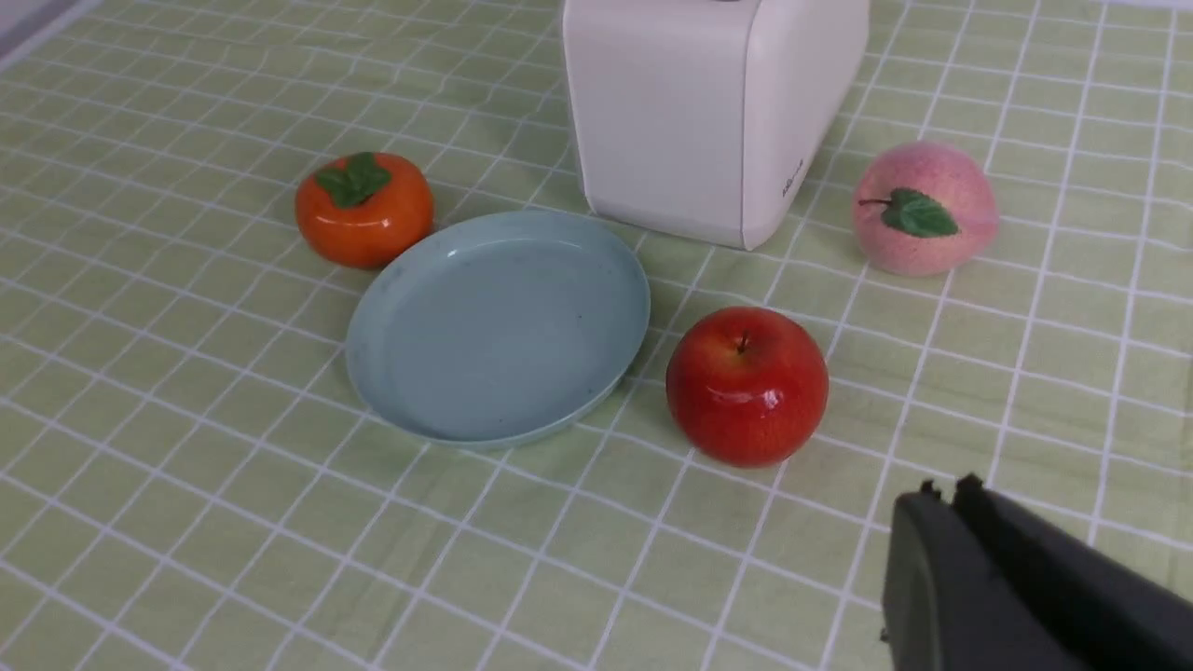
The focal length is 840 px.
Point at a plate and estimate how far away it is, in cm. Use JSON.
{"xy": [503, 315], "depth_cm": 53.7}
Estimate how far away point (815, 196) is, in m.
0.57
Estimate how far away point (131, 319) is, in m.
0.60
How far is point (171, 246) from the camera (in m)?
0.64
